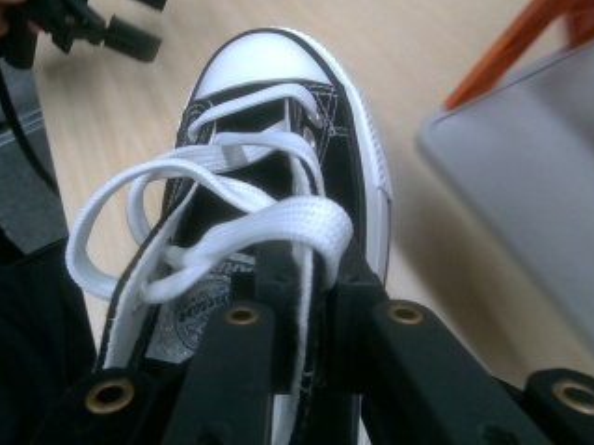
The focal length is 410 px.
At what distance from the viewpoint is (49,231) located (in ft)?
3.54

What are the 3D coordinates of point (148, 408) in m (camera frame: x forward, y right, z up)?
(0.053, -0.020, -0.025)

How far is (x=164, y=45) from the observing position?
374 mm

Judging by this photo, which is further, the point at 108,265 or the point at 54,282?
the point at 54,282

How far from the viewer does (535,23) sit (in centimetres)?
26.6

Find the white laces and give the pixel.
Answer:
(228,222)

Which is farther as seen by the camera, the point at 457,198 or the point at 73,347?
the point at 73,347

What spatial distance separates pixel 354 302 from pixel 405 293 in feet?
0.61

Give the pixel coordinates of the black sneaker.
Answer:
(276,185)

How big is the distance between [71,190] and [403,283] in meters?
0.26

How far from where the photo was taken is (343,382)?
0.08 meters

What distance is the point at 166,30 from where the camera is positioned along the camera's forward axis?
38.3cm

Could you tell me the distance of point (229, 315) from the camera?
2.75 inches

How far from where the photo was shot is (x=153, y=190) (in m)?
0.30

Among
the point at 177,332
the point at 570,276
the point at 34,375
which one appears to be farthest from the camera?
the point at 34,375

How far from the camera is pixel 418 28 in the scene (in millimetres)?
354

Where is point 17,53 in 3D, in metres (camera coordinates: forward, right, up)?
(0.314, -0.232, 0.141)

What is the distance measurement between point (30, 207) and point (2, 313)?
92.3 centimetres

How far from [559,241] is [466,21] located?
0.676 ft
